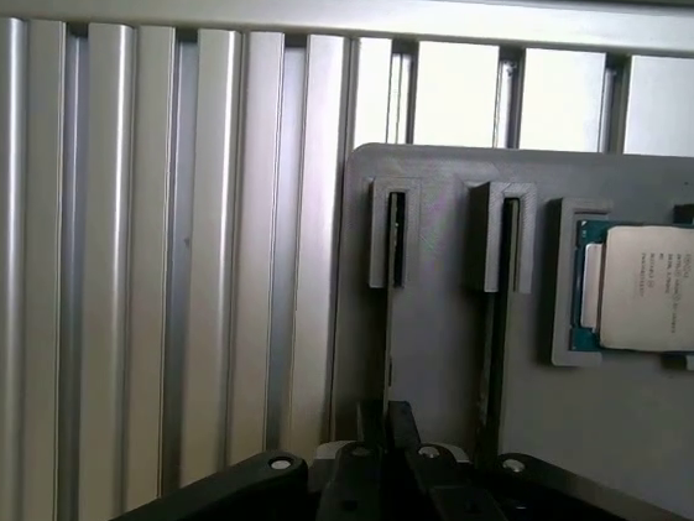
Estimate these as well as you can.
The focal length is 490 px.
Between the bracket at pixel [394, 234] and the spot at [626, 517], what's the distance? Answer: 9.7 centimeters.
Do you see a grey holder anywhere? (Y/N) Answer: Y.
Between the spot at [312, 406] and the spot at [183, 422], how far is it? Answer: 5.0 centimeters.
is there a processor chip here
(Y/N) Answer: Y.
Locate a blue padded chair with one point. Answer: I can't tell, because I don't see any blue padded chair.
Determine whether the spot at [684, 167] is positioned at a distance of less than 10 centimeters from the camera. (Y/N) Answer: N.
